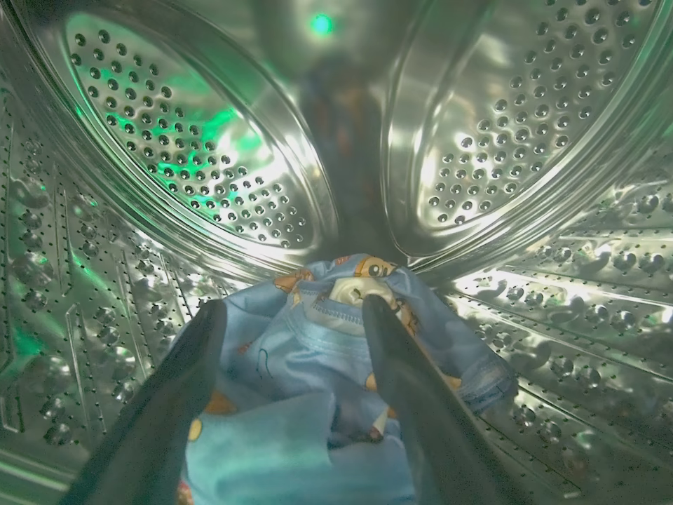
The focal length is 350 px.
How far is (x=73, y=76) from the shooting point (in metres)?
0.282

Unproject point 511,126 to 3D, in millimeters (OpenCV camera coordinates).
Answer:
(156, -113, 318)

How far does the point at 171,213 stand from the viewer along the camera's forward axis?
1.208 ft

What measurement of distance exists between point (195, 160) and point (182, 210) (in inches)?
2.41

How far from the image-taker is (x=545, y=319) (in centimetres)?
29.7

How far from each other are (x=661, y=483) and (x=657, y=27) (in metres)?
0.302

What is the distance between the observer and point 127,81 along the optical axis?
0.970 feet

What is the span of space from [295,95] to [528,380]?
30.4 cm

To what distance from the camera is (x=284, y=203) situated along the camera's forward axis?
37.1cm

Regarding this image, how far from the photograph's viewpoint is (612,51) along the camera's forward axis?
272mm

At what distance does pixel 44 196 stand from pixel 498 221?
424 mm

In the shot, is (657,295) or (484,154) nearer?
(657,295)

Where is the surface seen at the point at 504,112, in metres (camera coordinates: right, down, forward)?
(0.148, -0.124, 0.313)

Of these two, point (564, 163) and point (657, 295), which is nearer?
point (657, 295)

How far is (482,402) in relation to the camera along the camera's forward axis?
276 millimetres

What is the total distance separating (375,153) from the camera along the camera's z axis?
338 mm

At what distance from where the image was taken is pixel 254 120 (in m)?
0.324

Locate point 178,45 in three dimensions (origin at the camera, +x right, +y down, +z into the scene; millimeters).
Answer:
(-137, -180, 280)

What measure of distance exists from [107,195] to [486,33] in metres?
0.378

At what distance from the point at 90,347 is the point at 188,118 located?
0.731ft

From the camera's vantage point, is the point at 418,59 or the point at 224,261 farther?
the point at 224,261
